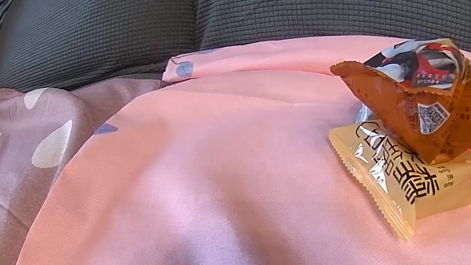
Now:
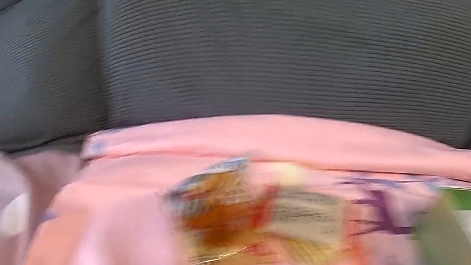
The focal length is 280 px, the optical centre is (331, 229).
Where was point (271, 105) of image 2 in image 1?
[427, 31]
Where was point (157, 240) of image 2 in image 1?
[301, 159]
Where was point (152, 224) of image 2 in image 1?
[287, 140]
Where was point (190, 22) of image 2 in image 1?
out of view
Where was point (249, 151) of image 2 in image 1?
hidden
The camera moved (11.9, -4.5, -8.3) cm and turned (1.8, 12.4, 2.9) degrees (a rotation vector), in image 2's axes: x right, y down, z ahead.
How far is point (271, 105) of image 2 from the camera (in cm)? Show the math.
Match in image 1: (427, 31)
Lens distortion: too large to triangulate
Depth by eye ≈ 33.7 cm
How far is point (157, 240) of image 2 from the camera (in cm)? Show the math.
Match in image 1: (301, 159)
Lens distortion: too large to triangulate
Depth by eye ≈ 23.9 cm
